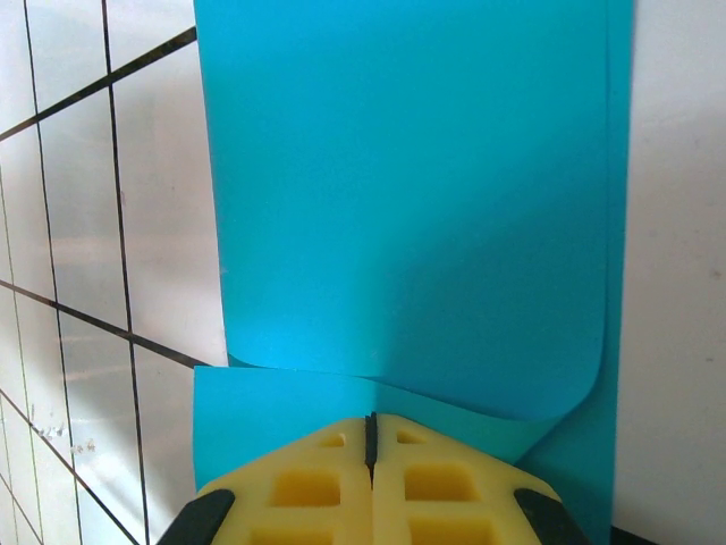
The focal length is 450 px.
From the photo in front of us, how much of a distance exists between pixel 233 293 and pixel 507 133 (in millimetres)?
86

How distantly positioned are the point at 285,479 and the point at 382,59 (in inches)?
2.99

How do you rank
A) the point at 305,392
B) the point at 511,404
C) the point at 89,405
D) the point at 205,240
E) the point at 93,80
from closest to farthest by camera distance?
the point at 511,404
the point at 305,392
the point at 205,240
the point at 93,80
the point at 89,405

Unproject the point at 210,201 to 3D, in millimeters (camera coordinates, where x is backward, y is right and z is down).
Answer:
(-131, -44, -22)

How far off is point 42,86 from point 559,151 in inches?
10.07

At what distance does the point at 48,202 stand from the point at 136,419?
0.132m

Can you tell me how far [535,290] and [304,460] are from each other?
4.6 cm

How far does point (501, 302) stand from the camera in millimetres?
74

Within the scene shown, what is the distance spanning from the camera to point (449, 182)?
3.08 inches

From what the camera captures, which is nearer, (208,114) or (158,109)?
(208,114)

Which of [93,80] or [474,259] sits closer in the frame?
[474,259]

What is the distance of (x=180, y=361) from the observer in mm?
155

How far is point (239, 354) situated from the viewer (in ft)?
0.415

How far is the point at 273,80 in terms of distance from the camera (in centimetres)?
10.5

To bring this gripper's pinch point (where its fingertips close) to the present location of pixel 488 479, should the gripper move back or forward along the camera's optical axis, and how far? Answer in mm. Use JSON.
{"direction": "back", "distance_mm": 28}

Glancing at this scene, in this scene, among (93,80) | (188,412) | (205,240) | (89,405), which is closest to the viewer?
(205,240)

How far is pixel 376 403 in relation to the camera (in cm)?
9.5

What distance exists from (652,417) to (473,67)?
5.9cm

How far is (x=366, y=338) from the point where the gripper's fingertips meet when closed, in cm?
2.2

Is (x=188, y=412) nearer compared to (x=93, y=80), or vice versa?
(x=188, y=412)

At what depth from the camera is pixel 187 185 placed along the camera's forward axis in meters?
0.138

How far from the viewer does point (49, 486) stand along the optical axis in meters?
0.306

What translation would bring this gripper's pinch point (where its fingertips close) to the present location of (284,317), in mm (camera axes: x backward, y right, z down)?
(-19, -22, -24)

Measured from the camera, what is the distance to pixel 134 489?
19.8 cm

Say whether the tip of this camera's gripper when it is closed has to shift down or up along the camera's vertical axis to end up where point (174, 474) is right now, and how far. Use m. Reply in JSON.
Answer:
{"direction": "down", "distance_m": 0.040}

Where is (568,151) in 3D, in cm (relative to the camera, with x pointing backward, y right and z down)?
(-6.4, 3.0, -1.8)

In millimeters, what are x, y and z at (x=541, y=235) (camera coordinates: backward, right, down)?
(-68, 27, -6)
